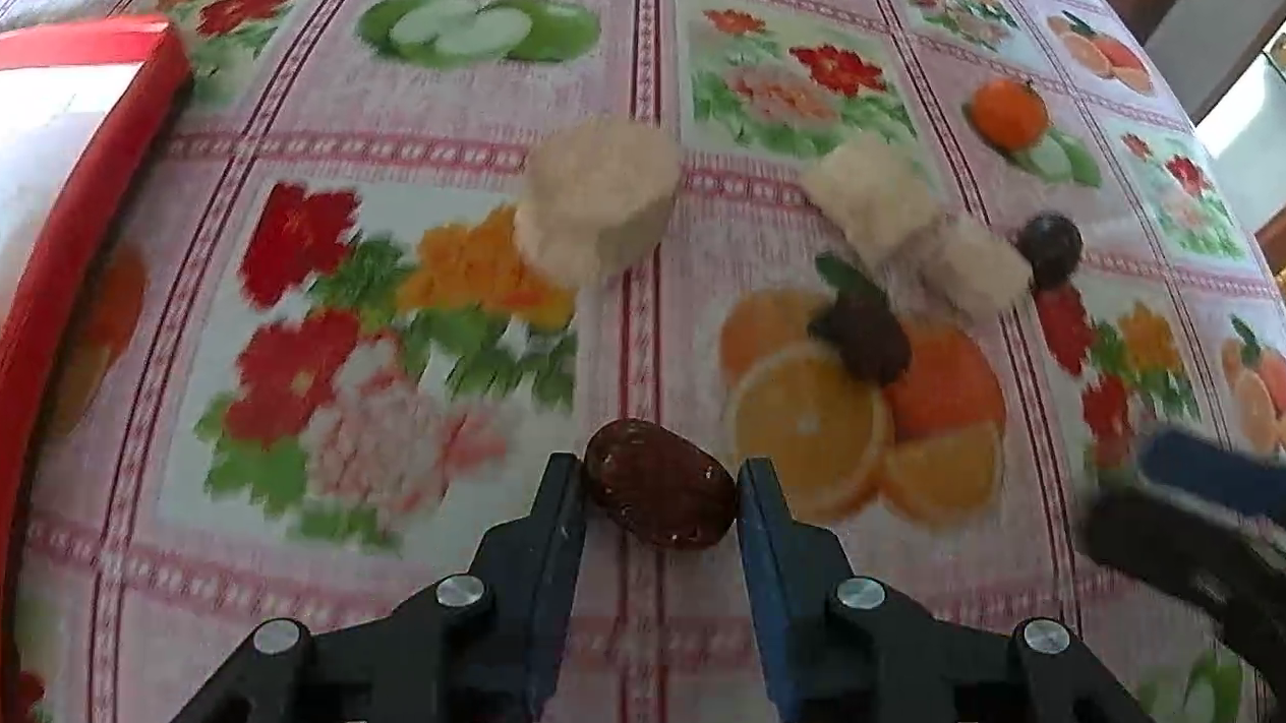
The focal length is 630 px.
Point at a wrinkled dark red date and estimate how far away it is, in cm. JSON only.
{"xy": [670, 493], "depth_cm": 11.3}
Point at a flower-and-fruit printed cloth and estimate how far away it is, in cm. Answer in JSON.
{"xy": [314, 374], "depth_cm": 12.6}
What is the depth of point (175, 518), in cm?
10.1
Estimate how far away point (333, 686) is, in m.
0.061
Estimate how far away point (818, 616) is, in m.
0.076
